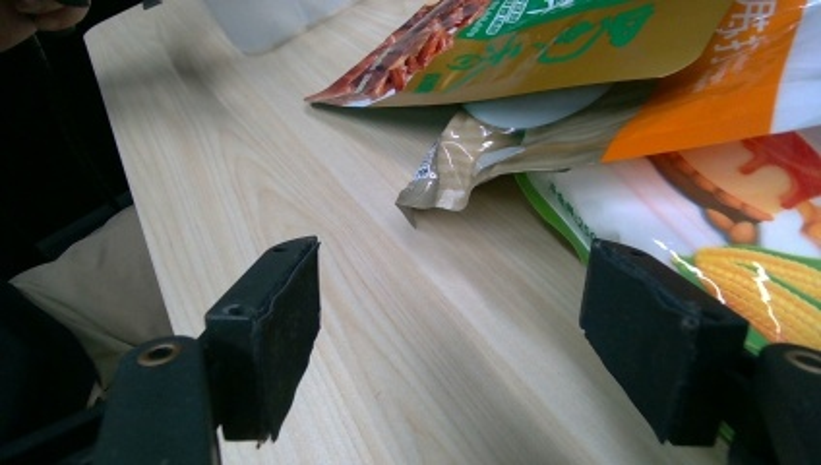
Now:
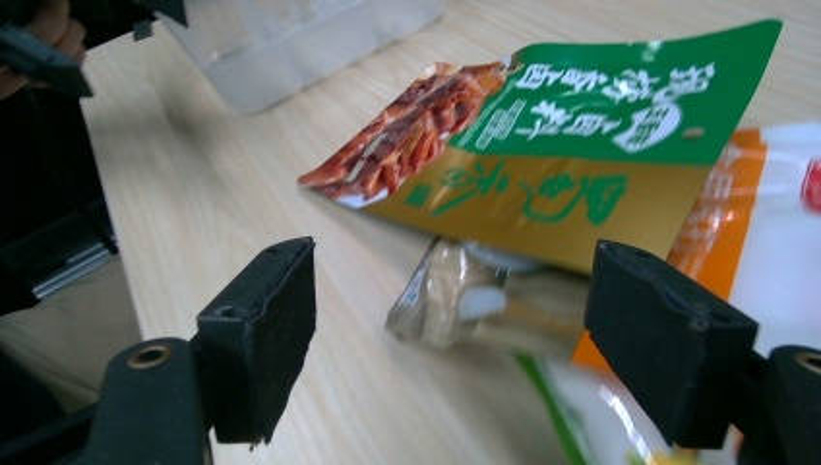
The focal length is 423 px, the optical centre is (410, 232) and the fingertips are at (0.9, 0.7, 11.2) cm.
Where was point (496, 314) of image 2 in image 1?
[515, 156]
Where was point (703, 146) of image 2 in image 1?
out of view
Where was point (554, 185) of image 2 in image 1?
[572, 33]
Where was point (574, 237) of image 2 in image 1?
[597, 61]
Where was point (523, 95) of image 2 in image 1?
out of view
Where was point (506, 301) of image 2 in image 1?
[525, 148]
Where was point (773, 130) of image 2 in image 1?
out of view
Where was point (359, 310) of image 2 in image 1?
[369, 206]
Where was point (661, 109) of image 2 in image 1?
out of view
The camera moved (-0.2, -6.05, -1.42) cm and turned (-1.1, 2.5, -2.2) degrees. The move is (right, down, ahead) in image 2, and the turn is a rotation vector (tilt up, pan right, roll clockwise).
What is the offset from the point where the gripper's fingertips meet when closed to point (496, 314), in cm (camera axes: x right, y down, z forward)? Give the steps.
Match in image 1: (515, 156)
Lens distortion: small
Without the rotation = (515, 156) rotated by (1.1, -2.5, 2.2) degrees = (499, 152)
Disparity in y = 152 - 314 = -162 px
Pixels from centre = 152 - 232 = -80 px
Depth = (focal length * move down - pixels from centre * move ahead) / disparity = (423 * (-6.05) - (-80) * (-1.42)) / (-162) = (-2559.15 - 113.6) / (-162) = -2672.75 / (-162) = 16.5 cm
Right of the camera = (x - centre x) * depth / focal length = (496 - 410) * 16.5 / 423 = 3.4 cm
Down from the camera = (y - centre y) * depth / focal length = (314 - 232) * 16.5 / 423 = 3.2 cm
From the fingertips = (right, down, depth) - fingertips = (3.4, 3.2, 16.5) - (0.9, 0.7, 11.2) = (2.5, 2.5, 5.3) cm
Would closing now pinch that exact spot? no
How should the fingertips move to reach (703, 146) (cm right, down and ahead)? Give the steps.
Match in image 1: out of view, so can't triangulate
Depth by eye ≈ 16.5 cm
Right of the camera ≈ 11.6 cm
Down from the camera ≈ -3.4 cm
From the fingertips = (right, down, depth) - fingertips = (11.6, -3.4, 16.5) - (0.9, 0.7, 11.2) = (10.7, -4.1, 5.3) cm
Would closing now pinch that exact spot? no
